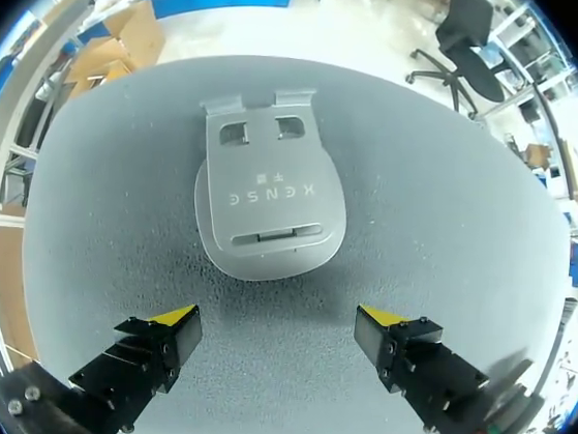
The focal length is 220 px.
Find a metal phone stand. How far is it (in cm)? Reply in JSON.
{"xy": [268, 201], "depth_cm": 10.1}
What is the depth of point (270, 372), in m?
0.120
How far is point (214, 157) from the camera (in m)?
0.101
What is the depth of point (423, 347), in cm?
5.5
